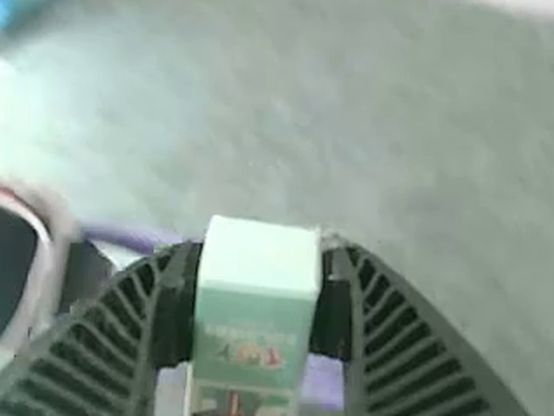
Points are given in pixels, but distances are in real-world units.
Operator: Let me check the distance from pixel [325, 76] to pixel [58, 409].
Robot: 19 inches or so.
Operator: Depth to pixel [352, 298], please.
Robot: 5 inches.
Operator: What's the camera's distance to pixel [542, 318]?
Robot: Its depth is about 16 inches.
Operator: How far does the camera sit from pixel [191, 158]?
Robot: The camera is 21 inches from pixel [191, 158].
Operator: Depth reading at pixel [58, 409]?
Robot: The camera is 4 inches from pixel [58, 409].
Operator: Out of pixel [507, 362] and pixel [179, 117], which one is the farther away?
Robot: Pixel [179, 117], it's more distant.
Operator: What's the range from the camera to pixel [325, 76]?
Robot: Its depth is about 22 inches.
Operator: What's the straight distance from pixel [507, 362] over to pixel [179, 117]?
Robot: The distance is about 11 inches.
